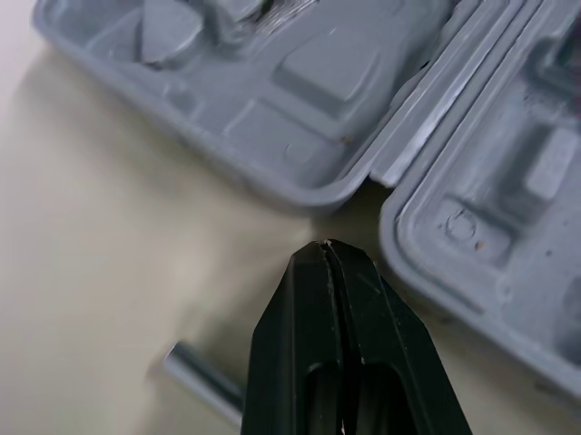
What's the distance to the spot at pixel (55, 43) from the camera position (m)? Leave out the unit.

0.105

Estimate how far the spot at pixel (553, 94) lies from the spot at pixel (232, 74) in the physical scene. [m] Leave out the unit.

0.100

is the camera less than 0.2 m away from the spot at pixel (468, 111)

Yes.

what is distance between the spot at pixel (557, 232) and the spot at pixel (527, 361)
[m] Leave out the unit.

0.040

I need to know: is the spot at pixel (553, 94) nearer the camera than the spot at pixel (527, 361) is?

No.

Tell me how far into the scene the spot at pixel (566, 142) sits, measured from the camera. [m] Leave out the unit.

0.100

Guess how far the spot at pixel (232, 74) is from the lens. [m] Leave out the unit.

0.118

